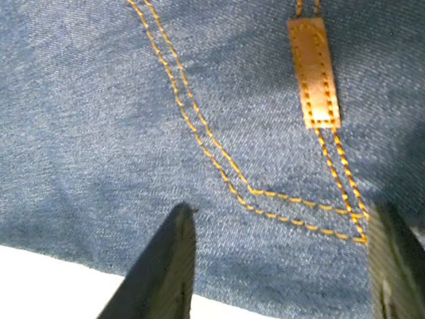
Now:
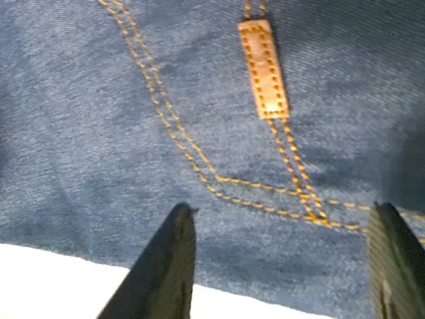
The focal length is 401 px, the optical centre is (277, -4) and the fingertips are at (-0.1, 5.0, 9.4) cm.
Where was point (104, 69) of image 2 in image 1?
[118, 65]
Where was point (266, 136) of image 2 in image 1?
[311, 147]
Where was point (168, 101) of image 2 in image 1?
[195, 103]
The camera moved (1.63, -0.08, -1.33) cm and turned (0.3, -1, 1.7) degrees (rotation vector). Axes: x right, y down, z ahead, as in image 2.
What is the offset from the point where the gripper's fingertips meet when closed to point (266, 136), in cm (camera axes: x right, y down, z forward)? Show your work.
Same point in image 1: (311, 147)
Lens distortion: small
With the camera's turn undone = (311, 147) rotated by (-0.3, 1, -1.7) degrees = (323, 148)
Disparity in x = 323 - 266 = 57 px
Pixels from centre = 323 - 277 = 46 px
Depth = (focal length * move right - pixels from centre * move ahead) / disparity = (401 * 1.63 - 46 * (-1.33)) / 57 = (653.63 - (-61.18)) / 57 = 714.81 / 57 = 12.5 cm
Right of the camera ≈ -0.4 cm
Down from the camera ≈ 4.1 cm
Offset = (right, down, depth) - fingertips = (-0.4, 4.1, 12.5) - (-0.1, 5.0, 9.4) = (-0.3, -0.9, 3.1) cm
Between the fingers? no
